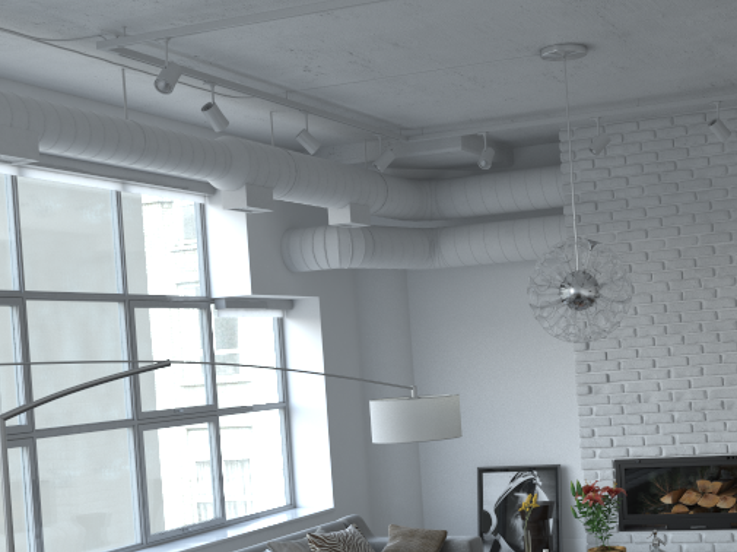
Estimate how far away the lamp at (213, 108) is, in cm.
667.5
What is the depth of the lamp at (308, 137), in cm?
759.5
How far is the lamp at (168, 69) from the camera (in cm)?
574.4
